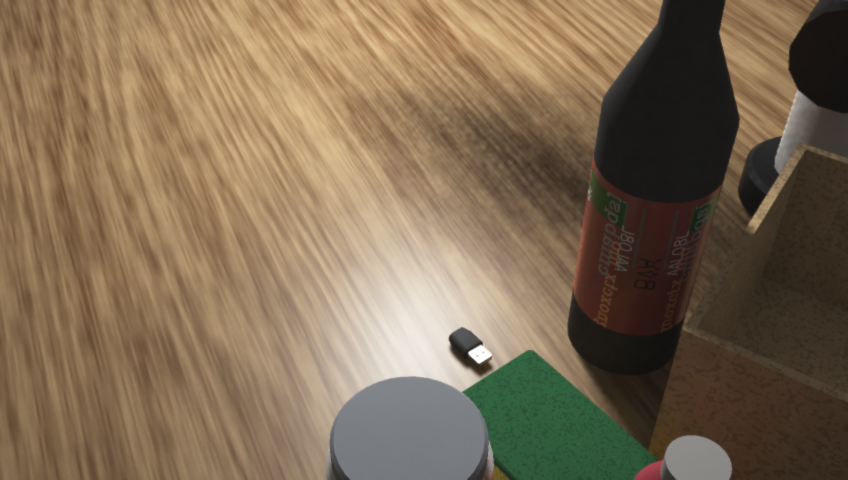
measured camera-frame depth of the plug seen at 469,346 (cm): 61.5
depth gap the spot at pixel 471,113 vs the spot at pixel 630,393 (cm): 23.8
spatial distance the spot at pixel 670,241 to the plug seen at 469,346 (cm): 15.8
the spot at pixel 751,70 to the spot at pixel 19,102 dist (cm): 69.9
